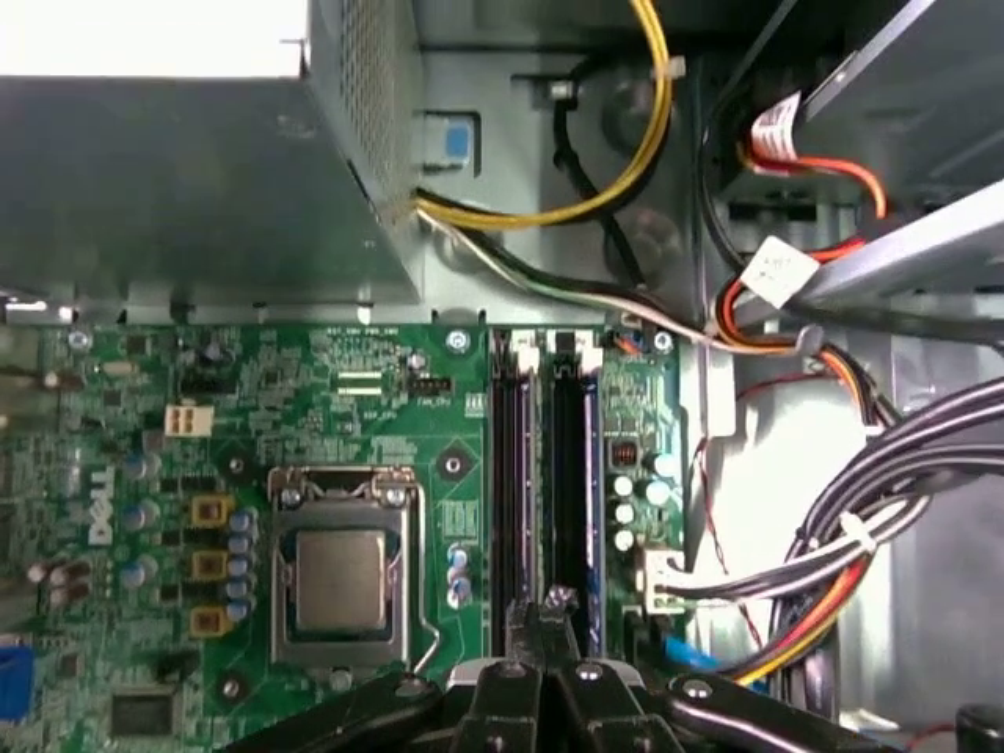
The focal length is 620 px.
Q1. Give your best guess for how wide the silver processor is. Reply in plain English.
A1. My estimate is 30 mm.

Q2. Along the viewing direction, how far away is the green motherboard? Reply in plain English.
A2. Close to 218 mm.

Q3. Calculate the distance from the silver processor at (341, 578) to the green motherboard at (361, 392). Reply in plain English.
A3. The distance is about 63 mm.

